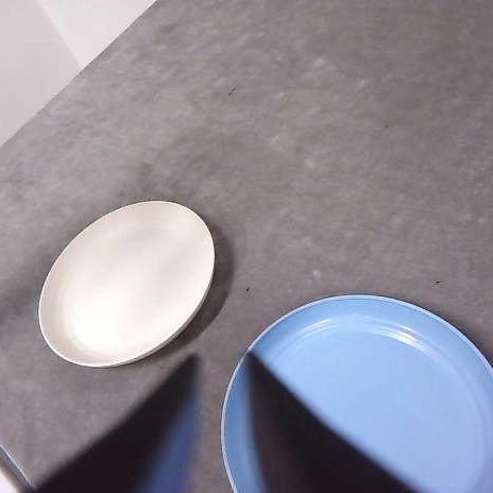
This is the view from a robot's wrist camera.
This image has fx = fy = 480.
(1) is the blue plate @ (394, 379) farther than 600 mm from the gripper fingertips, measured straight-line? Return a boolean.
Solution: False
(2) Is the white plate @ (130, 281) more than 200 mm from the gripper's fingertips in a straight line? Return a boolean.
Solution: True
